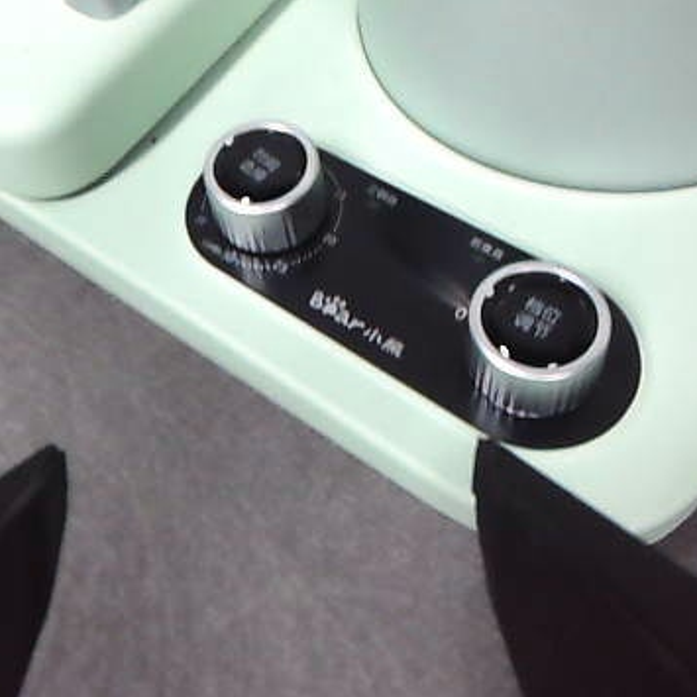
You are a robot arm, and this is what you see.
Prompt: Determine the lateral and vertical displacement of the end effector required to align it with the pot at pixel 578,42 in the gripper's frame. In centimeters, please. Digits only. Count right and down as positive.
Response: [7.1, -4.5]

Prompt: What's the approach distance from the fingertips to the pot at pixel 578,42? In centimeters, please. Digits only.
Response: 10.5

